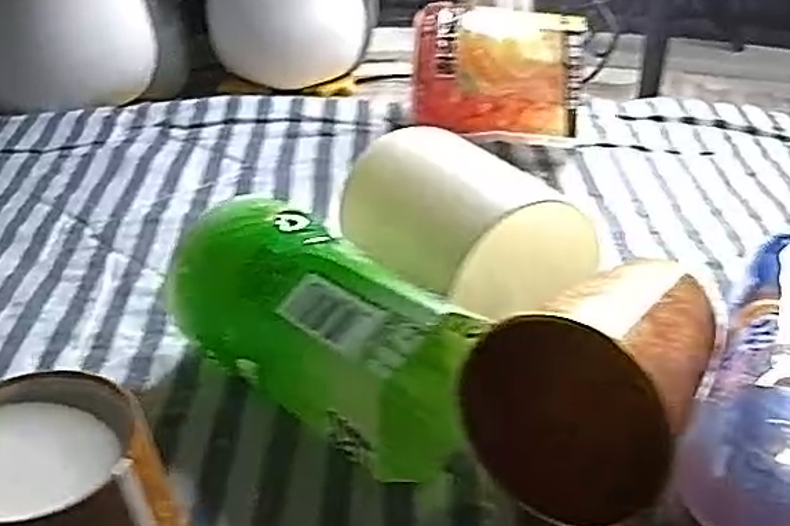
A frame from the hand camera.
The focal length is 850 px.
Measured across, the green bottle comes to 5.7 cm.
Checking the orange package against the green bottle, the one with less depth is the green bottle.
